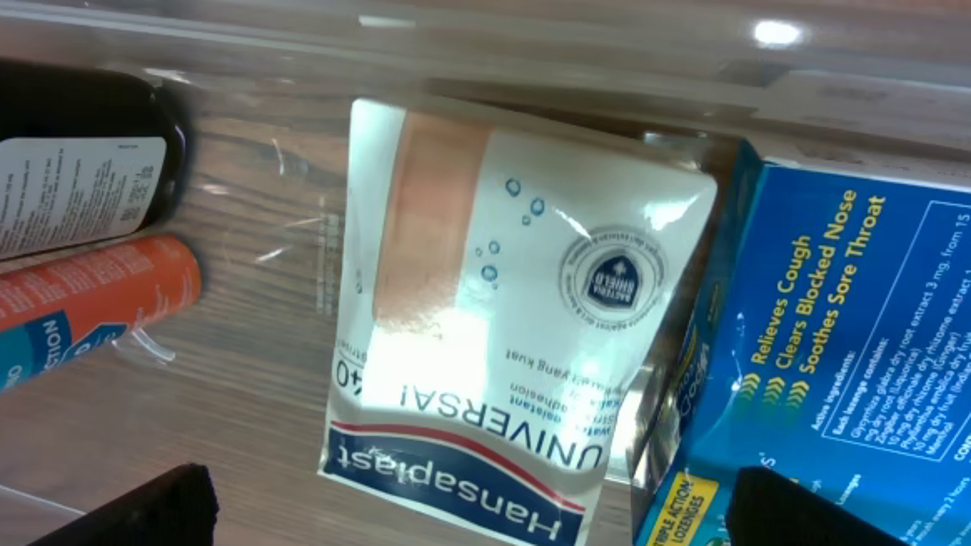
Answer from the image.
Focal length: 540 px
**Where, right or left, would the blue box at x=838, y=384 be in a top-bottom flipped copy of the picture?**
right

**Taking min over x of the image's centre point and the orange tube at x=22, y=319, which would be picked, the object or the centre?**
the object

